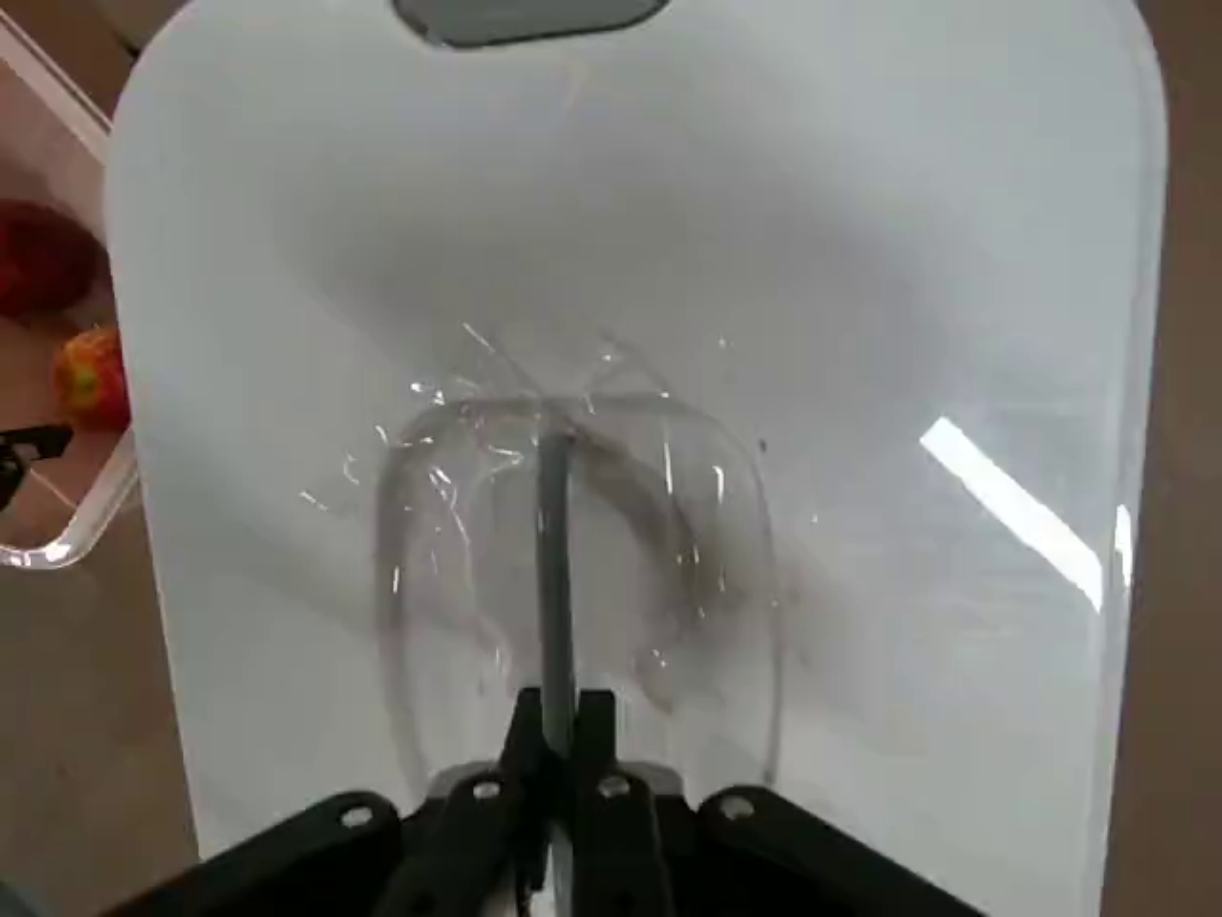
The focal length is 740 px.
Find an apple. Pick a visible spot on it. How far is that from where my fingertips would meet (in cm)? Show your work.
Where the fingertips would meet: at (573, 721), depth: about 15.6 cm
Apple: at (90, 383), depth: about 45.1 cm
Ahead = object depth - fingertip depth = 45.1 - 15.6 = 29.5 cm
Right of the fingertips: about -31.3 cm
Down from the fingertips: about -10.3 cm
Total distance = sqrt(ahead^2 + right^2 + down^2) = sqrt(29.5^2 + (-31.3)^2 + (-10.3)^2) = 44.2 cm
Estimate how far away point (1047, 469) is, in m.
0.16
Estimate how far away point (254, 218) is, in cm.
16.6
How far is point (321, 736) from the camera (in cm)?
18.6
